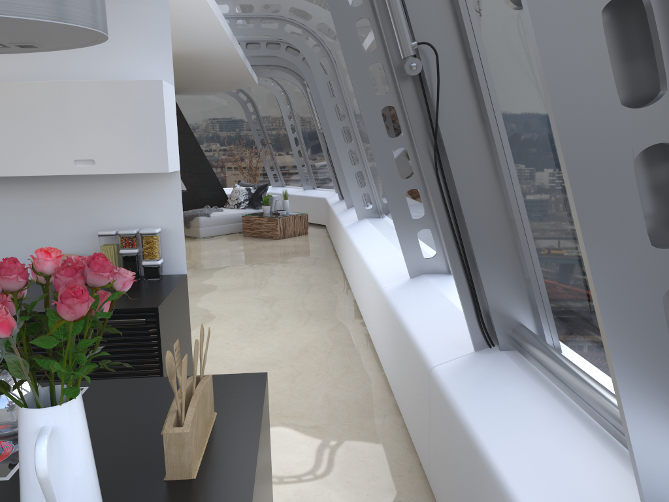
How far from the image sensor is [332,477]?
293 centimetres

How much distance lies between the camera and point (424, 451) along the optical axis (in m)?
2.85

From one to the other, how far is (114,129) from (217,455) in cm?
232

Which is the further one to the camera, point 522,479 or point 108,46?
point 108,46

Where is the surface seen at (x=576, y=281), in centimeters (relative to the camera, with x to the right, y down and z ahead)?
(86, 11, 206)

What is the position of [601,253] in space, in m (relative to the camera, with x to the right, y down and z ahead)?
(0.55, 0.01, 1.19)

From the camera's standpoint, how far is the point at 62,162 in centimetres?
326

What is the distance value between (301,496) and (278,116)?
450 inches

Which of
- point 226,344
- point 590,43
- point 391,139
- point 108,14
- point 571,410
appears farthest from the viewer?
point 226,344

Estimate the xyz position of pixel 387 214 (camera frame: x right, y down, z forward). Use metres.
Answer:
(0.63, -0.44, 6.89)

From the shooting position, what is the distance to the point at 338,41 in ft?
20.4

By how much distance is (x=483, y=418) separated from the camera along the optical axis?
211 cm

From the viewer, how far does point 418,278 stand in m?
4.11

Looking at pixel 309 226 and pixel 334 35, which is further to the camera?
pixel 309 226

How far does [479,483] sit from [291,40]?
6284mm

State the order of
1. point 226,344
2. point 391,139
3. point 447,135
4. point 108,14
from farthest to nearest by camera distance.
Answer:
point 226,344, point 391,139, point 108,14, point 447,135

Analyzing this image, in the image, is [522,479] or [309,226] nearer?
[522,479]

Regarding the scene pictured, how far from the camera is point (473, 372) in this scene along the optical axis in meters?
2.47

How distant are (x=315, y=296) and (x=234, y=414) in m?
4.80

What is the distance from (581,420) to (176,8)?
15.7 ft

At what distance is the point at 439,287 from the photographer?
375 centimetres

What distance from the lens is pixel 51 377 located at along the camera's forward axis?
1188mm

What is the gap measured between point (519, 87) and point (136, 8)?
8.19ft
